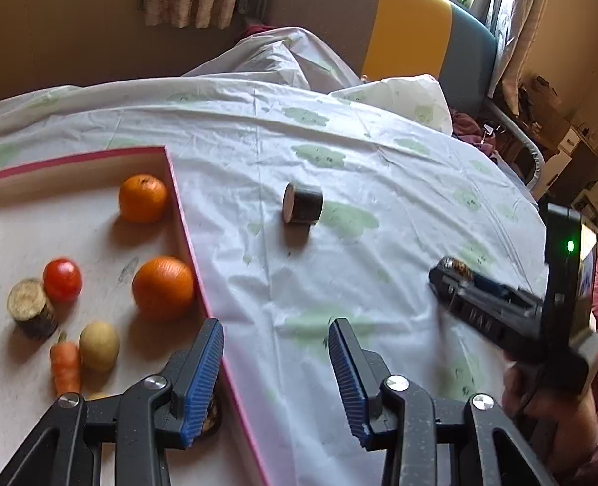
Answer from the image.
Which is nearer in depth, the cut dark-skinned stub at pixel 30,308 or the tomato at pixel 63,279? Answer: The cut dark-skinned stub
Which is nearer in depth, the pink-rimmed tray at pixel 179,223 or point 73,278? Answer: Point 73,278
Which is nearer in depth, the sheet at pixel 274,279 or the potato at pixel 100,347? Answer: The potato
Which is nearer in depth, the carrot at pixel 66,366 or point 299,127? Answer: The carrot at pixel 66,366
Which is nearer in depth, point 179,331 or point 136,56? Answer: Point 179,331
